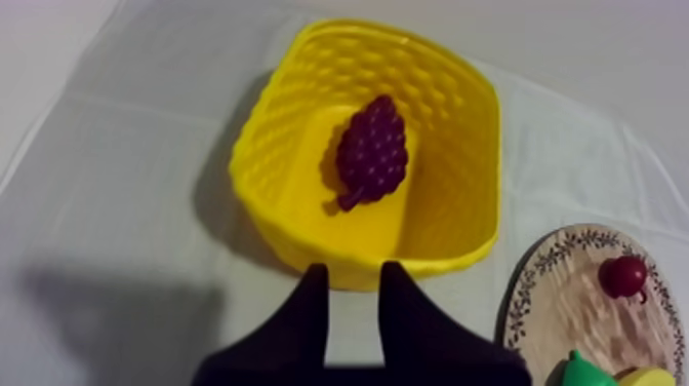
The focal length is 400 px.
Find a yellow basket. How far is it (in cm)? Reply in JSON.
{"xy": [288, 185], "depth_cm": 37.3}
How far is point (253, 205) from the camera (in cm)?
24.0
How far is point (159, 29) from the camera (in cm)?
45.0
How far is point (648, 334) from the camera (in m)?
0.377
